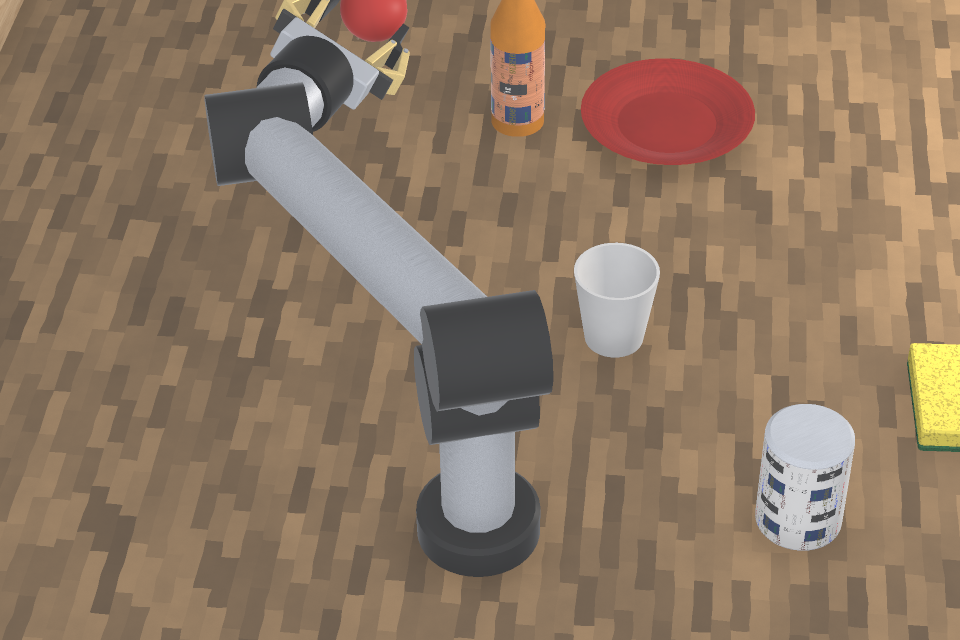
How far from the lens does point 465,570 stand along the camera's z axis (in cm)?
174.1

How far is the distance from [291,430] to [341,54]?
34.7 centimetres

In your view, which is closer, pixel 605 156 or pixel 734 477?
pixel 734 477

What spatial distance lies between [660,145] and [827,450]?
552 mm

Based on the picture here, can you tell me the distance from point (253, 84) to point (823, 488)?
2.800ft

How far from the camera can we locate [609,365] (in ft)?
6.341

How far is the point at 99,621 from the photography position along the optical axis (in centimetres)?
172.1

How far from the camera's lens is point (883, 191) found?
2.111 m

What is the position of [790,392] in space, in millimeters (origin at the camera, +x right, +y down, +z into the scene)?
(284, 66, 1905)

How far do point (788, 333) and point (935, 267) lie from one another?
178 mm

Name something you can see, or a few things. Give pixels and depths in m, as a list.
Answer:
- cup (615, 296): 1.962 m

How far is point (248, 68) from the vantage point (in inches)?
89.57

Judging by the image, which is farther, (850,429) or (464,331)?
(850,429)

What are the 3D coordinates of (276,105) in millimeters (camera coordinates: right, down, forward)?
(-176, -186, 1802)

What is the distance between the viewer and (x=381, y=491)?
1.822 meters

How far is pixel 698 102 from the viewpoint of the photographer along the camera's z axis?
7.267 feet

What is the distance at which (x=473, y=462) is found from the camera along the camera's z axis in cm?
168.1

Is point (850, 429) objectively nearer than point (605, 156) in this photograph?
Yes
